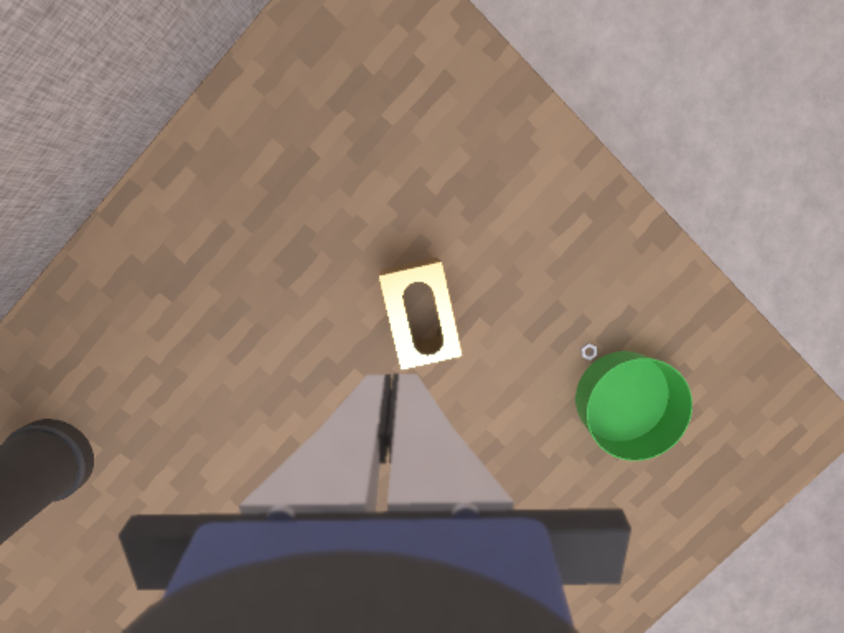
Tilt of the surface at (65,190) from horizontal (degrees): 90°
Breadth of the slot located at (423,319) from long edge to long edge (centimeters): 3 cm
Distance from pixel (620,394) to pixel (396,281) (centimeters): 29 cm
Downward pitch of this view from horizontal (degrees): 80°
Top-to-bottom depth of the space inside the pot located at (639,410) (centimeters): 4 cm
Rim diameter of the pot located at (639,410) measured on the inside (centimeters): 11 cm
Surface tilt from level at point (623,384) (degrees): 0°
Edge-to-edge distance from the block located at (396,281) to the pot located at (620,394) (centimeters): 15 cm
